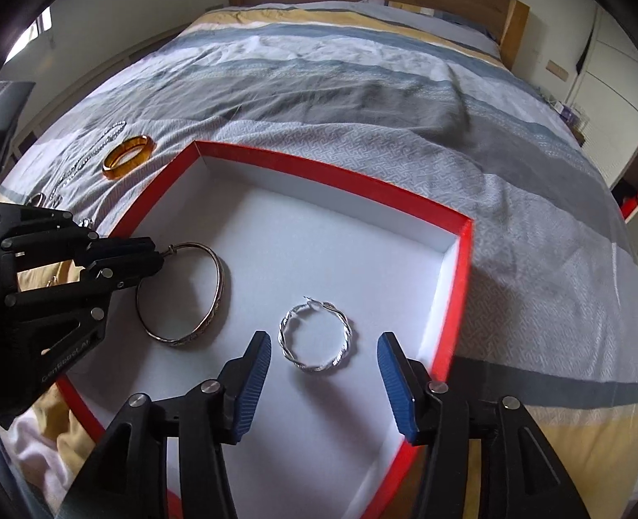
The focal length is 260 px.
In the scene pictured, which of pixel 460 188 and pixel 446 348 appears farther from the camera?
pixel 460 188

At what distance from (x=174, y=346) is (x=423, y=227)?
17.0 centimetres

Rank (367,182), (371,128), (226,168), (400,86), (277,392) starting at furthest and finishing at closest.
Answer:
(400,86)
(371,128)
(226,168)
(367,182)
(277,392)

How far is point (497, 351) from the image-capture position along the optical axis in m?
0.122

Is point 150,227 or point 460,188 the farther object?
point 460,188

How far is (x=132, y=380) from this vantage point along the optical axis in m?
0.119

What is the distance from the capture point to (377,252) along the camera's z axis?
159 mm

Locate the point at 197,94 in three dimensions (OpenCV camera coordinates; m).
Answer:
(-0.189, -0.259, 0.307)

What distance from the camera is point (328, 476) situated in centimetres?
9.8

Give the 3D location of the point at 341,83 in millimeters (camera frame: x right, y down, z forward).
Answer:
(30, -249, 299)

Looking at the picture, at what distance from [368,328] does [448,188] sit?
5.21 inches

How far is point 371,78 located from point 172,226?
13.51 inches

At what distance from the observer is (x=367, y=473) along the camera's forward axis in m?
0.097

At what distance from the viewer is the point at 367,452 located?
10.4cm

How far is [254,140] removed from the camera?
0.723ft

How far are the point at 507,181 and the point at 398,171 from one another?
127 mm

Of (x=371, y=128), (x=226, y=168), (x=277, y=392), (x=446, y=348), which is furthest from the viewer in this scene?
(x=371, y=128)

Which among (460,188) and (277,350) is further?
(460,188)

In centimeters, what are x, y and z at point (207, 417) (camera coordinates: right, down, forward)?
(-3.3, 4.6, 5.9)

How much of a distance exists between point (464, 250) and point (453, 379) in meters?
0.072

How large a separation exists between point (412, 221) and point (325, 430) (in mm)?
130

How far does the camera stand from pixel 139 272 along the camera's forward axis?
0.430 ft

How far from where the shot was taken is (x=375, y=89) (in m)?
0.285
